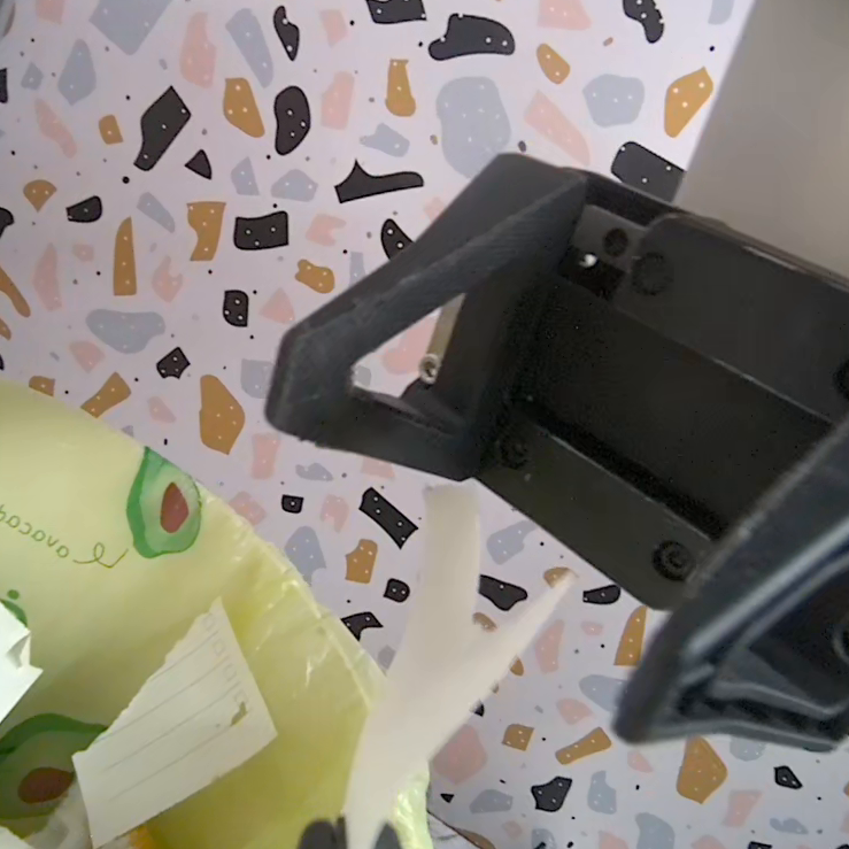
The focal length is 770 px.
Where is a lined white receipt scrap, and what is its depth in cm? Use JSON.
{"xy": [190, 726], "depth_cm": 26.4}
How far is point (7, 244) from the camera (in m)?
0.591
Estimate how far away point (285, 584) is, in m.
0.273
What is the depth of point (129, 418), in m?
0.625
